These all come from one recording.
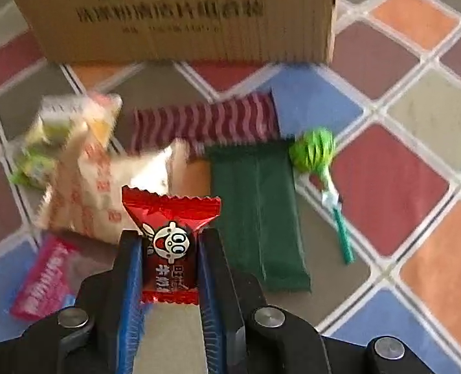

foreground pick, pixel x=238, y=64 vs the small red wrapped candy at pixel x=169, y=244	the small red wrapped candy at pixel x=169, y=244
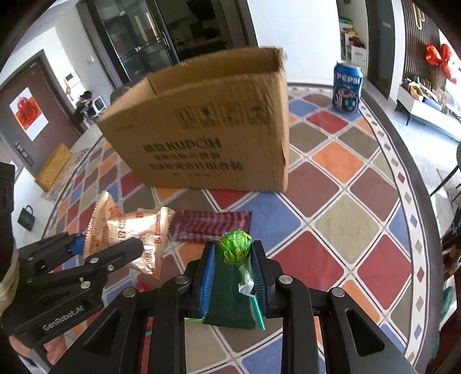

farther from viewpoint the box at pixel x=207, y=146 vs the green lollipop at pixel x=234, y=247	the box
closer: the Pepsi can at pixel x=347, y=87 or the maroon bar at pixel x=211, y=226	the maroon bar
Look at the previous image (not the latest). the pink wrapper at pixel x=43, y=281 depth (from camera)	7.7 inches
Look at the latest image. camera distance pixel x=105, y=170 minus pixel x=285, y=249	7.7 inches
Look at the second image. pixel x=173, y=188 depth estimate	10.6 inches
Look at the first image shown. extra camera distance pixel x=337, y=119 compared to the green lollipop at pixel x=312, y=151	1.4 inches
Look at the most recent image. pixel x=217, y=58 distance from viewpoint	7.8 inches
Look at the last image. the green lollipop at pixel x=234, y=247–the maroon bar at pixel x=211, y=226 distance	3.9 inches
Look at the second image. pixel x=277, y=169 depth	7.0 inches
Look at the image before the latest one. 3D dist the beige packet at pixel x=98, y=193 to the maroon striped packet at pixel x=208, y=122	3.3 inches
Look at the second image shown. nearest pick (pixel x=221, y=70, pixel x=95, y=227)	pixel x=95, y=227
